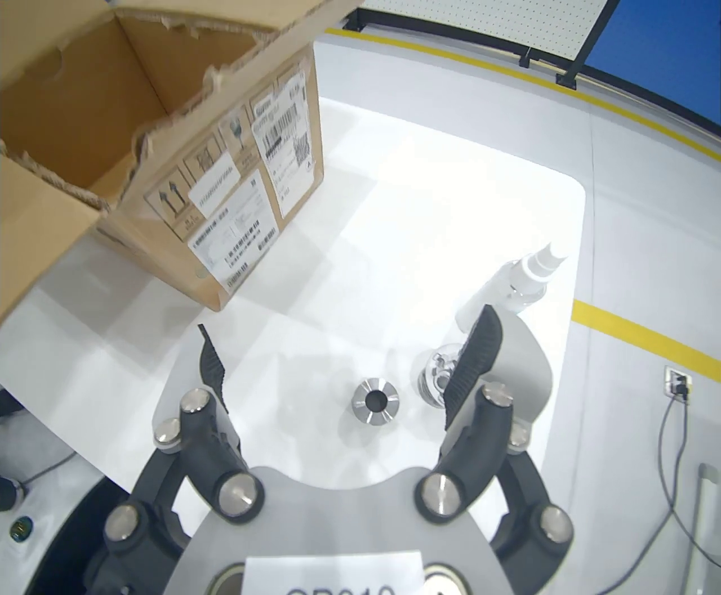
the point at 605,307 camera range (cm) = 98.9
depth reading for the point at 237,340 (cm) = 28.7
spatial distance the point at 416,369 to the point at 475,299 (cm) = 9.1
straight-line distance the point at 605,307 to the point at 618,306 (cm) = 6.1
farthest of the point at 618,306 and the point at 475,299 = point at 618,306
depth separation the point at 416,369 to the point at 592,487 (cm) = 45.7
